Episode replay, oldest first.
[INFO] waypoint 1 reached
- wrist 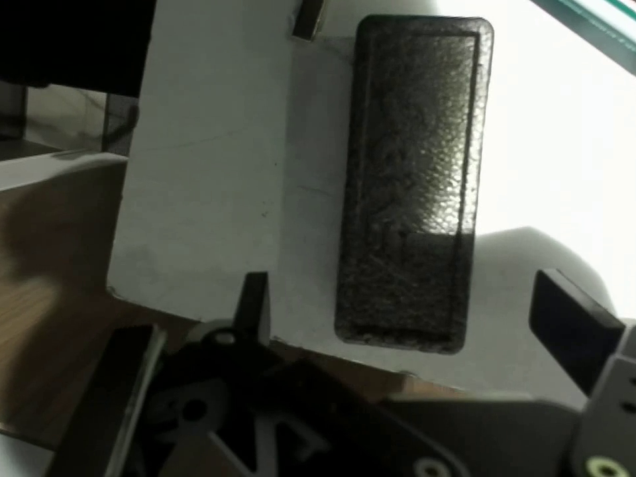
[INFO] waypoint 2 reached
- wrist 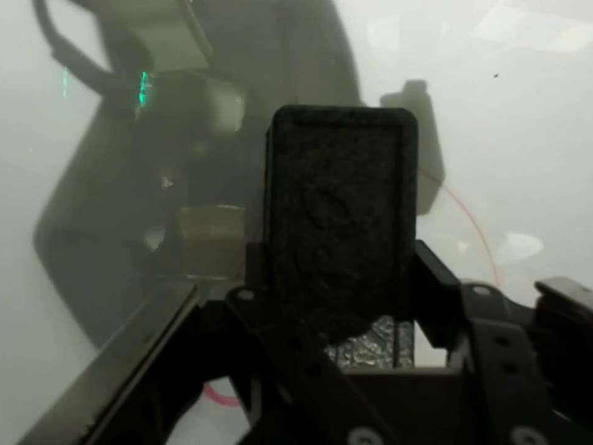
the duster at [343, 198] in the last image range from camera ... 16 cm
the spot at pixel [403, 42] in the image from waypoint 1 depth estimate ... 19 cm
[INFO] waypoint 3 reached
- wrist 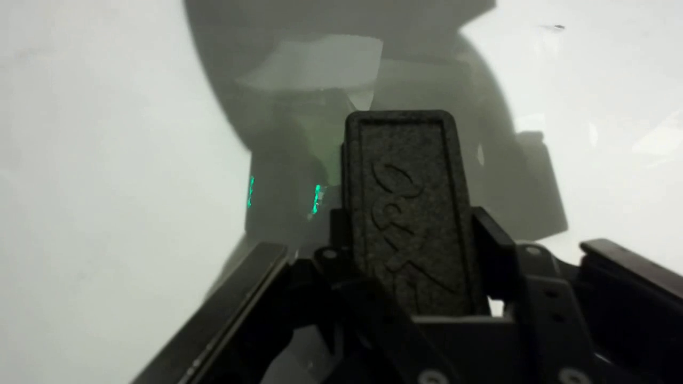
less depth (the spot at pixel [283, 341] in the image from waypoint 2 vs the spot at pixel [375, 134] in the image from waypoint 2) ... the spot at pixel [283, 341] in the image from waypoint 2
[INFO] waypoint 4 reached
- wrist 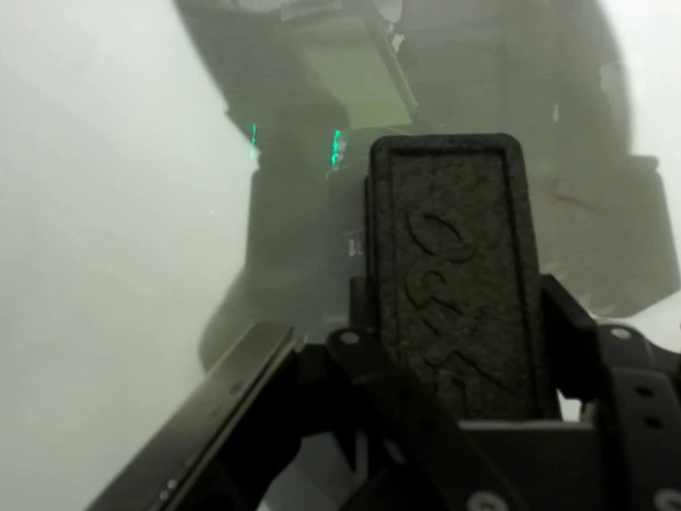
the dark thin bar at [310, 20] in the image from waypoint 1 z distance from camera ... 21 cm
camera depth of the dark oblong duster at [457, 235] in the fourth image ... 16 cm
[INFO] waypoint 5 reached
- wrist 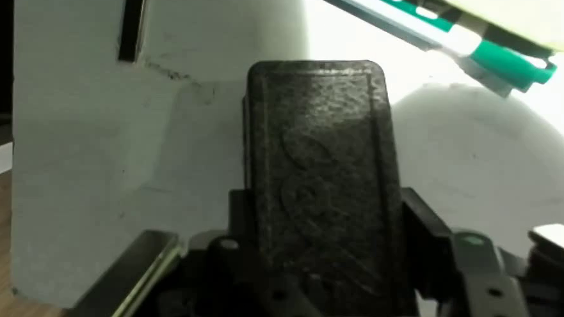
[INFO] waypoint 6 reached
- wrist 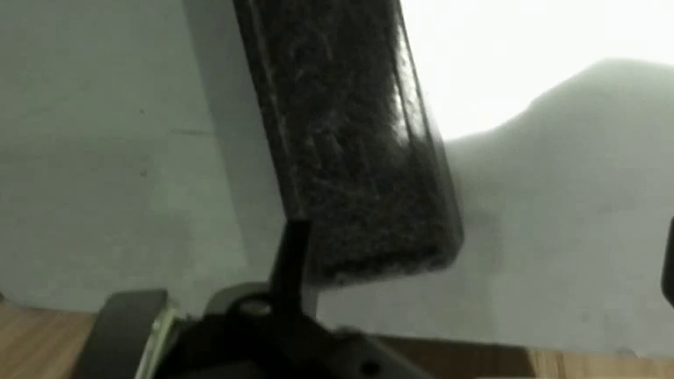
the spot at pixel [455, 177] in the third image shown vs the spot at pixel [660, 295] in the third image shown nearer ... the spot at pixel [660, 295] in the third image shown
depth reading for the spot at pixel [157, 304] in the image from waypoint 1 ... 23 cm
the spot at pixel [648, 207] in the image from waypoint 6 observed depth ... 20 cm
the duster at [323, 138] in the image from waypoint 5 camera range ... 16 cm
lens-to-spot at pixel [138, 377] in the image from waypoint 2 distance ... 9 cm
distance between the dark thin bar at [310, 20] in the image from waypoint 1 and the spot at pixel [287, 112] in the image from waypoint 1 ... 4 cm
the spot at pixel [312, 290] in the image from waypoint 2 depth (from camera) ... 15 cm
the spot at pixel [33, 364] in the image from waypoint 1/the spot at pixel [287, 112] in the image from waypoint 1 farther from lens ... the spot at pixel [33, 364] in the image from waypoint 1
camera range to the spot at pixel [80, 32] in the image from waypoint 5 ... 24 cm
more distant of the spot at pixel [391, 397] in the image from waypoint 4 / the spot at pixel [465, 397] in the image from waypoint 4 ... the spot at pixel [465, 397] in the image from waypoint 4
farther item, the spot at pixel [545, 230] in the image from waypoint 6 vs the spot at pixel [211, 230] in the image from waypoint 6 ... the spot at pixel [211, 230] in the image from waypoint 6
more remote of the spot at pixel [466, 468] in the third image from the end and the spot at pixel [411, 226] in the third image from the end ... the spot at pixel [411, 226] in the third image from the end
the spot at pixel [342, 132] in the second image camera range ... 16 cm
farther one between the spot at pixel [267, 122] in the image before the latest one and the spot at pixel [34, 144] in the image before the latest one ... the spot at pixel [34, 144] in the image before the latest one
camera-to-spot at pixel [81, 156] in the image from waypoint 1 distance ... 122 cm
